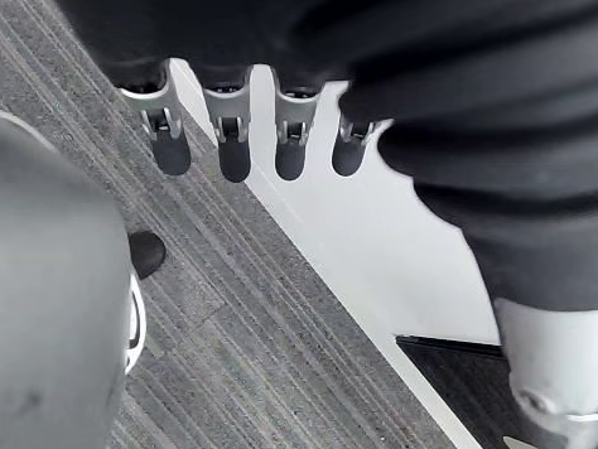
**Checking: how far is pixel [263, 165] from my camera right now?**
70.3 cm.

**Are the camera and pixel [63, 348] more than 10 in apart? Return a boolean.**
False

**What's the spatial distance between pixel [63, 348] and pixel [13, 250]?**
3.9 cm.

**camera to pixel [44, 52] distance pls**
70.6 cm.

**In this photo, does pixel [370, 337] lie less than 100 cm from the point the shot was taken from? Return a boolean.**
True

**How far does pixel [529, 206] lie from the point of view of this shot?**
6.3 cm.

